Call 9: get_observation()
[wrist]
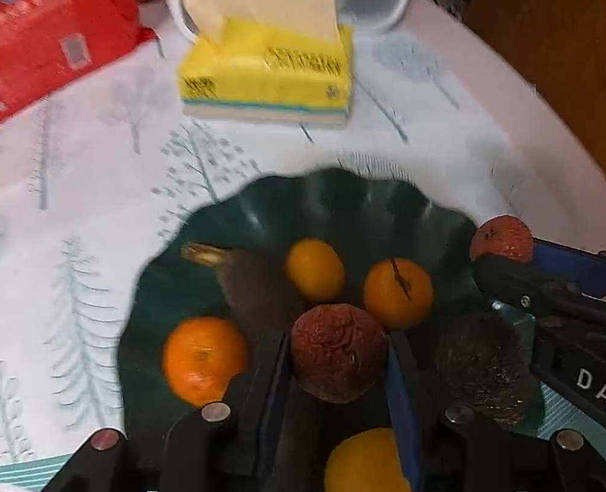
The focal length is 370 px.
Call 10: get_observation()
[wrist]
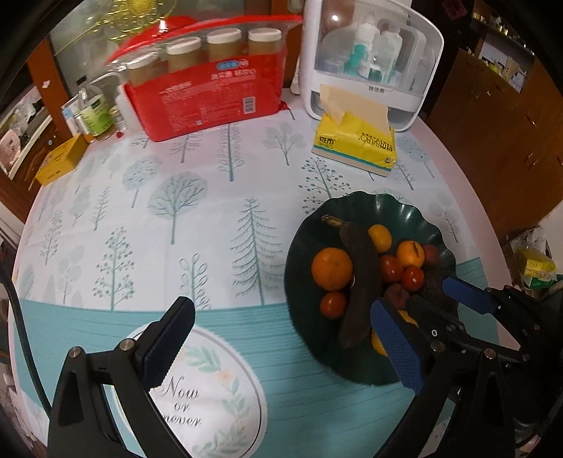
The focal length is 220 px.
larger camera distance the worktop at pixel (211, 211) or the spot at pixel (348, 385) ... the worktop at pixel (211, 211)
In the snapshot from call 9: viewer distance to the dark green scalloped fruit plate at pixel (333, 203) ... 0.230 m
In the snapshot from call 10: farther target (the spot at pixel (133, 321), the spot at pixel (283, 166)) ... the spot at pixel (283, 166)
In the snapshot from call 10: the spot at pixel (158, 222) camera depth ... 0.271 m
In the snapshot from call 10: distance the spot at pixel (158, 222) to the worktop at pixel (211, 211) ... 0.080 m
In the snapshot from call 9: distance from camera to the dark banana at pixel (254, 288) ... 0.184 m
